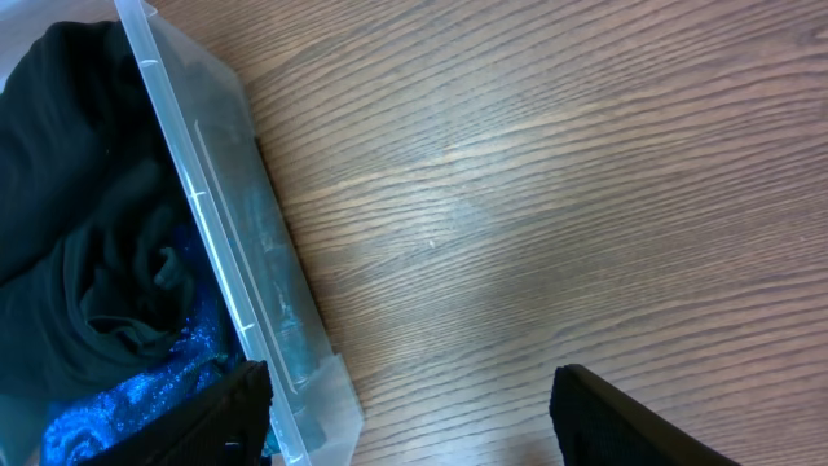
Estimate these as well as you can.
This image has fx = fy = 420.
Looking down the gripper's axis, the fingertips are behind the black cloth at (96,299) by 11.8 cm.
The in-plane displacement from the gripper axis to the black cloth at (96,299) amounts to 17.2 cm to the left and 5.7 cm down.
